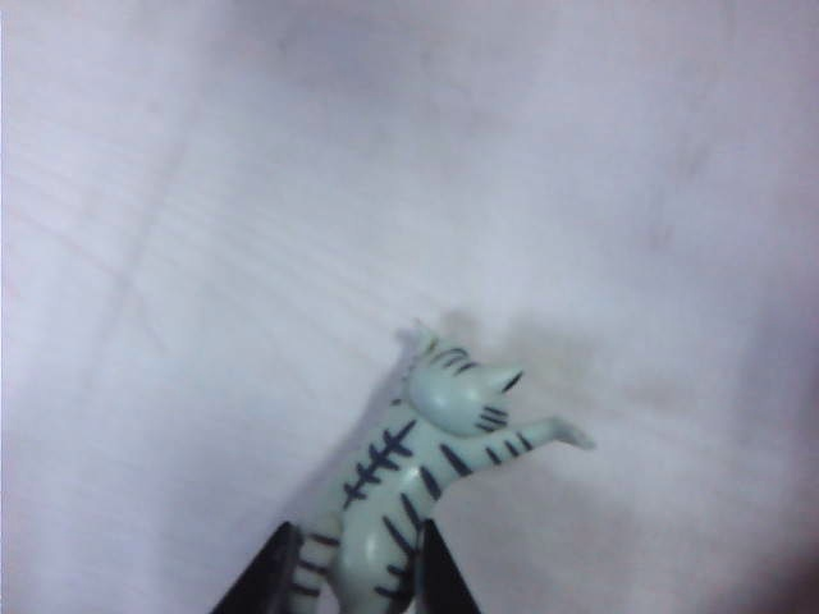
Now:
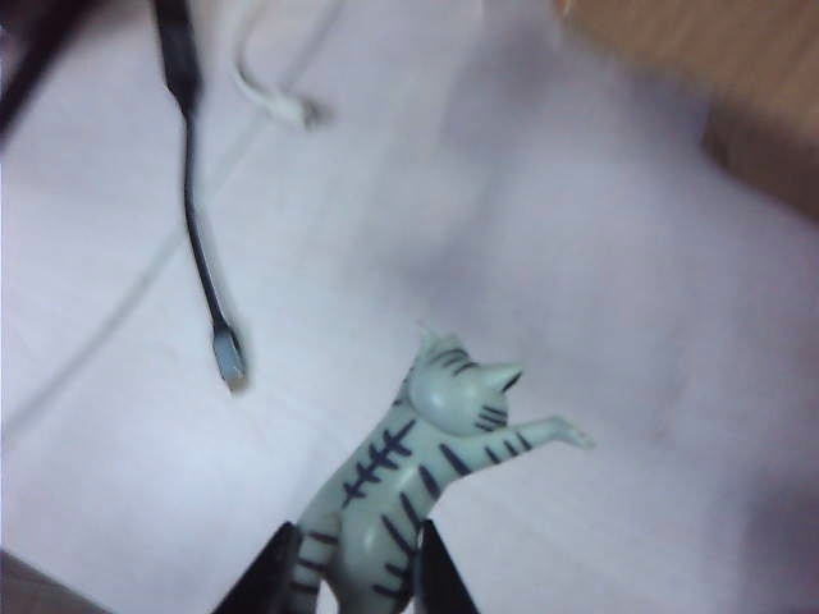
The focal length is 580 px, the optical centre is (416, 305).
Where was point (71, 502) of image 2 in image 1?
out of view
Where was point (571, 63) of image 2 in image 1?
out of view
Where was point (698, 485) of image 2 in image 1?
[725, 319]
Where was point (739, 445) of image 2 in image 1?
[799, 249]
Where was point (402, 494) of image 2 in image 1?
moved
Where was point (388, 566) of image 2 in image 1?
moved
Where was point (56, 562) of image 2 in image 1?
out of view
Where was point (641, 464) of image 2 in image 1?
[628, 290]
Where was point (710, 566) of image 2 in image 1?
[744, 453]
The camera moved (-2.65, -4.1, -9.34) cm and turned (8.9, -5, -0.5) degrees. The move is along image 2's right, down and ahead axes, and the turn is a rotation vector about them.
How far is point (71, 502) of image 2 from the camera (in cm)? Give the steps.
In image 1: out of view, so can't triangulate
Depth ≈ 27.0 cm
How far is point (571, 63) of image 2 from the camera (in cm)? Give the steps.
In image 1: out of view, so can't triangulate
Depth ≈ 27.6 cm
